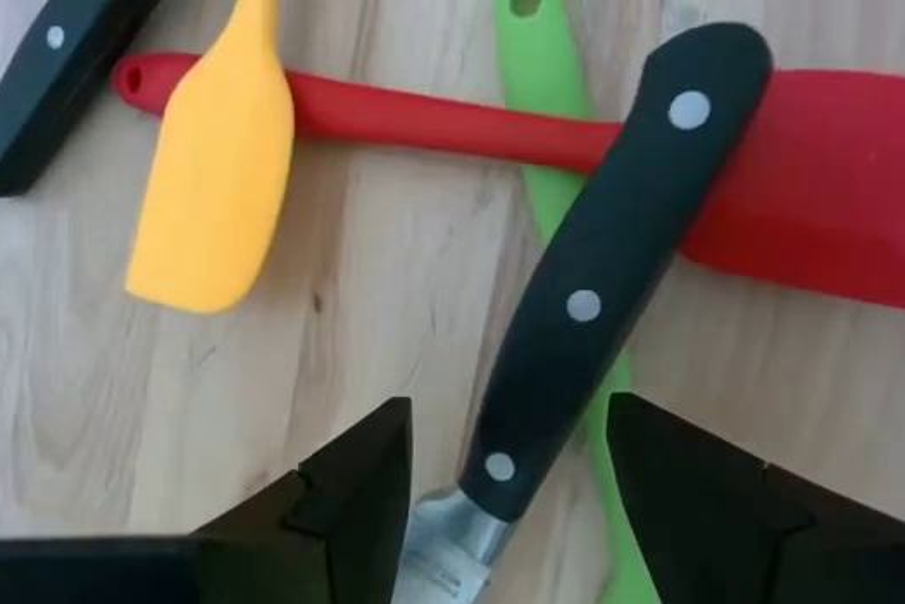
**Question:** A gripper sweeps horizontally across the image from the left edge to the right edge. Which does it pass first, the yellow spatula located at [214, 197] or the green spatula located at [540, 62]?
A: the green spatula
B: the yellow spatula
**Answer:** B: the yellow spatula

**Question:** When the yellow spatula located at [214, 197] is dragged toward the photo's centre, which side of it trails, right or left?
A: right
B: left
**Answer:** B: left

